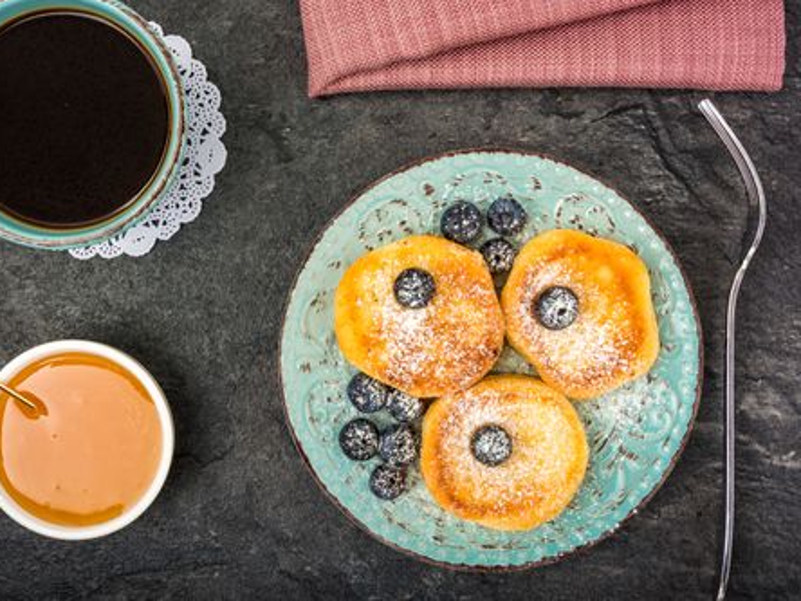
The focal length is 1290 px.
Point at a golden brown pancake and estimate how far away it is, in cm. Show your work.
Location: (423, 331)
Edge pixels: (336, 298), (502, 336)
Size in pixels = √((502 - 336)² + (336 - 298)²) = 170 px
Actual size ≈ 8.0 cm
Depth = focal length × actual size / size in pixels = 1290 × 8.0 / 170 = 60.7 cm
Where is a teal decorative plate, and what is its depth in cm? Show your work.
Location: (608, 419)
Edge pixels: (320, 239), (662, 480)
Size in pixels = √((662 - 320)² + (480 - 239)²) = 418 px
Actual size ≈ 20.3 cm
Depth = focal length × actual size / size in pixels = 1290 × 20.3 / 418 = 62.6 cm
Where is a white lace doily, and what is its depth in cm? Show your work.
Location: (188, 168)
Edge pixels: (141, 255), (204, 67)
Size in pixels = √((204 - 141)² + (255 - 67)²) = 198 px
Actual size ≈ 9.9 cm
Depth = focal length × actual size / size in pixels = 1290 × 9.9 / 198 = 64.5 cm
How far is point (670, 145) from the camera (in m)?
0.65
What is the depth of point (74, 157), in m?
0.58
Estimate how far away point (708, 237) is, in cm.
65.3
